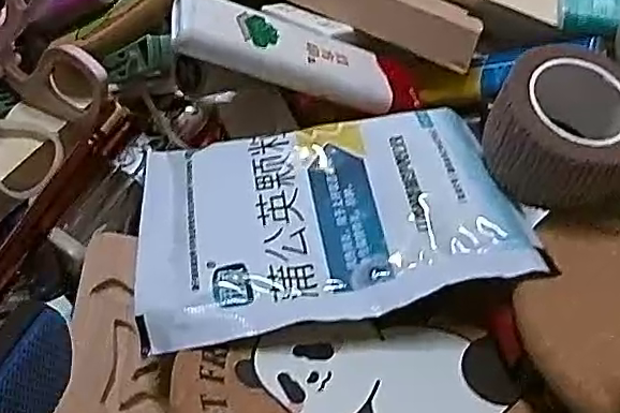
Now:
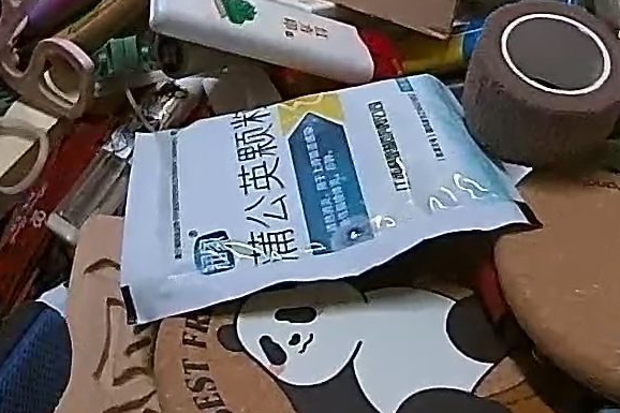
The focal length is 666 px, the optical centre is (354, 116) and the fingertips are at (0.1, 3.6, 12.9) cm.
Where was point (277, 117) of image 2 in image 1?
[296, 146]
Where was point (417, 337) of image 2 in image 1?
[433, 377]
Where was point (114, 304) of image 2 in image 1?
[122, 327]
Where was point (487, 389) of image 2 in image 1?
out of view
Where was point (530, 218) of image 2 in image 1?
[550, 266]
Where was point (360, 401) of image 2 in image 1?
out of view
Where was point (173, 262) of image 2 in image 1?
[190, 293]
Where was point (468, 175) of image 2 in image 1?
[489, 218]
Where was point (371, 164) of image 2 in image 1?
[392, 202]
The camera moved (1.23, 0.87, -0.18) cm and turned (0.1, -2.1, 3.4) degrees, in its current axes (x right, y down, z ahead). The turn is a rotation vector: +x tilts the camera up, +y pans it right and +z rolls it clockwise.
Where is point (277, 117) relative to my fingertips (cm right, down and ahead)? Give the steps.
Match in image 1: (296, 146)
Lens distortion: small
Without the rotation = (296, 146) rotated by (-0.1, 2.1, -3.4) degrees = (322, 150)
Disparity in x = 322 - 277 = 45 px
Pixels from centre = 322 - 354 = -32 px
Depth = (focal length * move right - pixels from centre * move ahead) / disparity = (666 * 1.23 - (-32) * (-0.18)) / 45 = (819.18 - 5.76) / 45 = 813.42 / 45 = 18.1 cm
Right of the camera = (x - centre x) * depth / focal length = (277 - 354) * 18.1 / 666 = -2.1 cm
Down from the camera = (y - centre y) * depth / focal length = (117 - 116) * 18.1 / 666 = 0.0 cm
Offset = (right, down, depth) - fingertips = (-2.1, 0.0, 18.1) - (0.1, 3.6, 12.9) = (-2.2, -3.6, 5.2) cm
Between the fingers? no
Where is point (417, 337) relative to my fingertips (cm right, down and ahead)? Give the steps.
Match in image 1: (433, 377)
Lens distortion: significant, but it mostly cancels in the depth
Without the rotation = (433, 377) rotated by (-0.1, 2.1, -3.4) degrees = (473, 374)
Disparity in x = 473 - 417 = 56 px
Pixels from centre = 473 - 354 = 119 px
Depth = (focal length * move right - pixels from centre * move ahead) / disparity = (666 * 1.23 - 119 * (-0.18)) / 56 = (819.18 - (-21.42)) / 56 = 840.6 / 56 = 15.0 cm
Right of the camera: about 1.5 cm
Down from the camera: about 5.2 cm
Offset = (right, down, depth) - fingertips = (1.5, 5.2, 15.0) - (0.1, 3.6, 12.9) = (1.4, 1.6, 2.1) cm
Between the fingers? no
